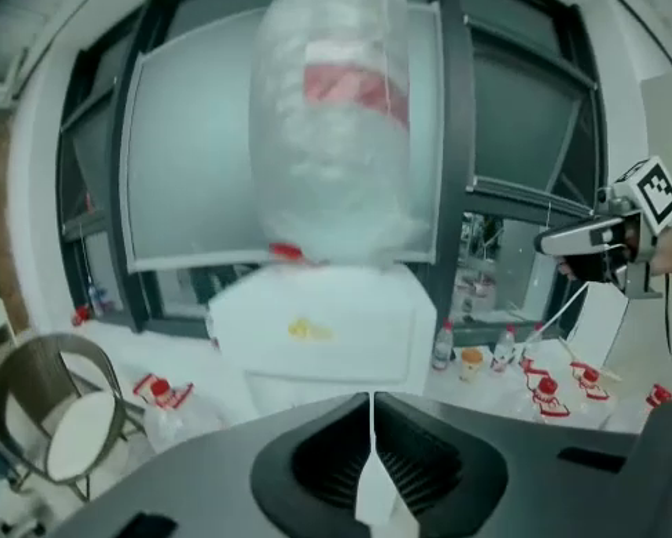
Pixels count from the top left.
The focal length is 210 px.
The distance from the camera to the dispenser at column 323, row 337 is 256mm.
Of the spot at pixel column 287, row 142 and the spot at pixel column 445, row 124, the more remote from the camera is the spot at pixel column 445, row 124.
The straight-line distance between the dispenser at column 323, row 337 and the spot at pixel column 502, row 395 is 791mm.
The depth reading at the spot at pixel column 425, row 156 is 773mm.
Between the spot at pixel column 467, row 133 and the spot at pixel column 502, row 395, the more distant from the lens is the spot at pixel column 467, row 133.
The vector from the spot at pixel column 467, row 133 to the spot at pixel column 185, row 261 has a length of 1375mm.
